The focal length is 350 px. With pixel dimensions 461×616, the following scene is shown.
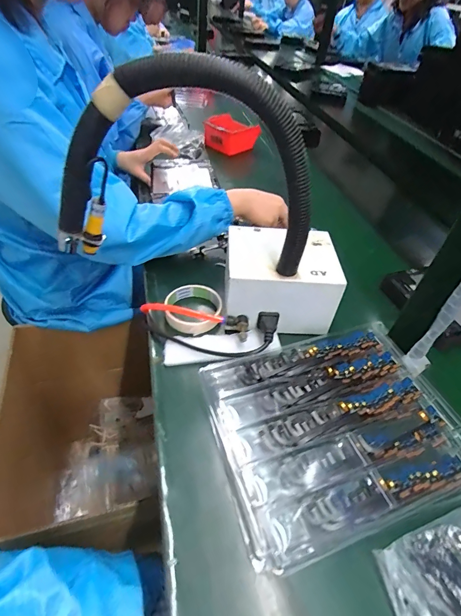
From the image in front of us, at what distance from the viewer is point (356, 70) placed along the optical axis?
171.4cm

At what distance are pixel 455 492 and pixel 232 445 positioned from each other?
237 millimetres

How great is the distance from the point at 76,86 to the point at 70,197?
0.331 metres

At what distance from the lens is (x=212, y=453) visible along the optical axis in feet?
1.247

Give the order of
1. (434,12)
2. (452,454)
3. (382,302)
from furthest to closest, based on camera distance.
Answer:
1. (434,12)
2. (382,302)
3. (452,454)

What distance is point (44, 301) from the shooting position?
0.703m

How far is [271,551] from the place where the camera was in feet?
1.038

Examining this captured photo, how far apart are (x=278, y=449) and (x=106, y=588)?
10.86 inches

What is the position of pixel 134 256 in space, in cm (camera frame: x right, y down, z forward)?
(-16.4, -8.7, 59.3)

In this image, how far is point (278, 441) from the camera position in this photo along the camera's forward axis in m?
0.382

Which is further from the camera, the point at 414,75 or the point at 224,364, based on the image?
the point at 414,75

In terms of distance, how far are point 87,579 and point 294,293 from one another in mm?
438

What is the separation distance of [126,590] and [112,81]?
557 mm

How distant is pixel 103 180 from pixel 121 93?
90 millimetres

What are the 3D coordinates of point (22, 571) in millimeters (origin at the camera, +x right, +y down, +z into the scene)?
(-158, 199, 264)

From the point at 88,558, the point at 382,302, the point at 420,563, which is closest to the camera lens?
the point at 420,563

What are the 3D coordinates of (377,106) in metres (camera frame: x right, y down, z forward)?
(0.547, -0.746, 1.290)

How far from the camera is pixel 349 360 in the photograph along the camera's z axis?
1.517 ft

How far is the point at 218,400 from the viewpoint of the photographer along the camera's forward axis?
1.390 ft

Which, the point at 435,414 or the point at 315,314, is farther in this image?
the point at 315,314

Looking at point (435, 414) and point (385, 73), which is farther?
point (385, 73)

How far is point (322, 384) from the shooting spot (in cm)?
43.1

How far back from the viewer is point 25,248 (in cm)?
65.6
